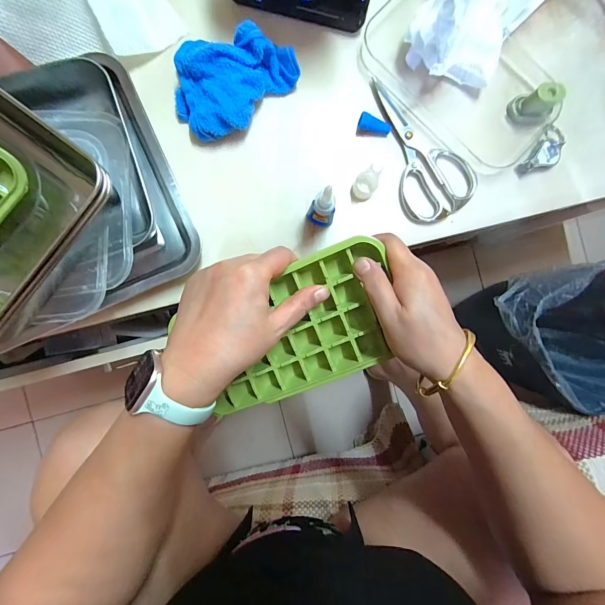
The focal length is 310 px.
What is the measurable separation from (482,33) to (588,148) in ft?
0.670

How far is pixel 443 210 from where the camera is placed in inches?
14.74

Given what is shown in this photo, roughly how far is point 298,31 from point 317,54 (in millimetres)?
37

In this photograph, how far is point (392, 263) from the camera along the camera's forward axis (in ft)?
0.859

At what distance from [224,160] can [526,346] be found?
57.9cm

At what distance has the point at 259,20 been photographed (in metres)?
0.379

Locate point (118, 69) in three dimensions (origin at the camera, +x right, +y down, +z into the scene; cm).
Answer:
(-20.4, -25.8, 34.3)

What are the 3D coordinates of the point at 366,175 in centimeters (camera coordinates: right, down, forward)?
(7.5, -14.9, 36.3)

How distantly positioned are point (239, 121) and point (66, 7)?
21.6cm

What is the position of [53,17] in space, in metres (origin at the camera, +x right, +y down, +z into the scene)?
(-0.268, -0.307, 0.333)

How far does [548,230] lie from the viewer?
0.868 metres

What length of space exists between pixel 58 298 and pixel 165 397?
19.3 centimetres

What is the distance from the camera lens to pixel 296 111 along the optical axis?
1.249ft

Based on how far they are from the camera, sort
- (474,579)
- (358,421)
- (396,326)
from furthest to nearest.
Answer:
(358,421) → (474,579) → (396,326)

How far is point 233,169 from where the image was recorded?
37.3cm

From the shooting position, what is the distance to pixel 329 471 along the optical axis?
0.615 meters

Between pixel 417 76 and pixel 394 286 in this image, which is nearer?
pixel 394 286

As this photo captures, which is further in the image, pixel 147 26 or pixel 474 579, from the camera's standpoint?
pixel 147 26

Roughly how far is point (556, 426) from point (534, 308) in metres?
0.210

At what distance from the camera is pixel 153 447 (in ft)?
0.749

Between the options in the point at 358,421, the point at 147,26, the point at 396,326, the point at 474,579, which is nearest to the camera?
the point at 396,326

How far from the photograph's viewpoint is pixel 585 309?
0.654 metres

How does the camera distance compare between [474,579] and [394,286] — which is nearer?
[394,286]
